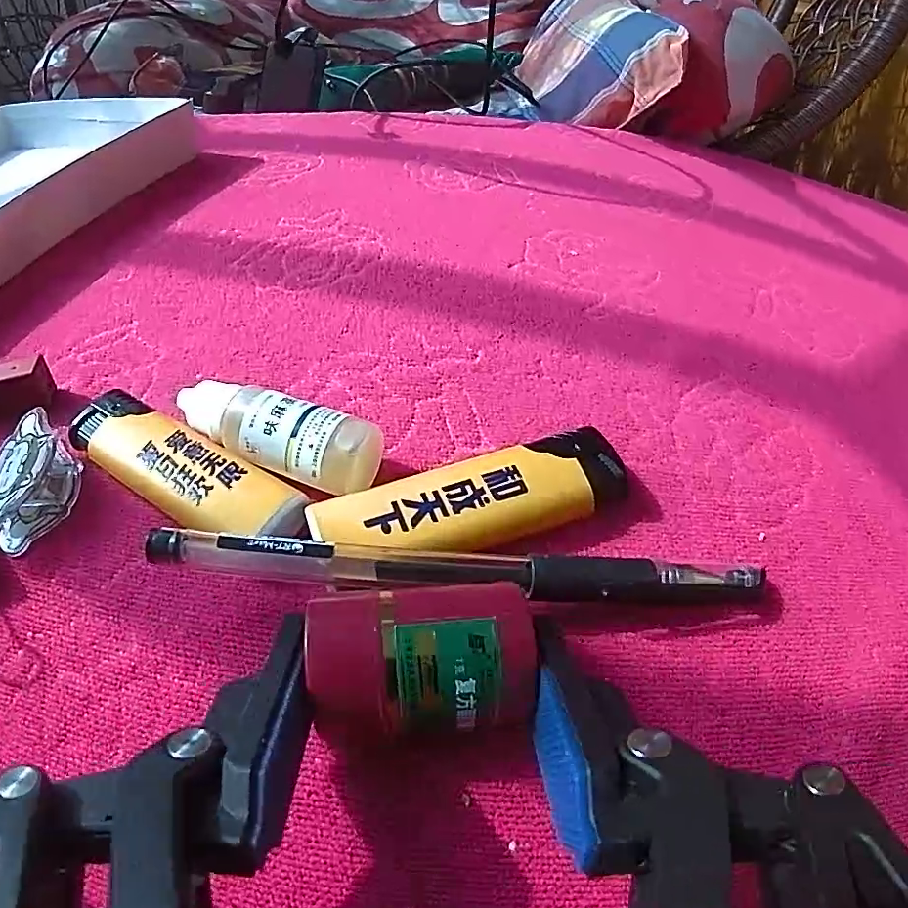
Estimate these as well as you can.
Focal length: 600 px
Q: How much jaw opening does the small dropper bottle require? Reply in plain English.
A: 1.9 cm
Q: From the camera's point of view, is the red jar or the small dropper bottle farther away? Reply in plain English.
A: The farther one is the small dropper bottle.
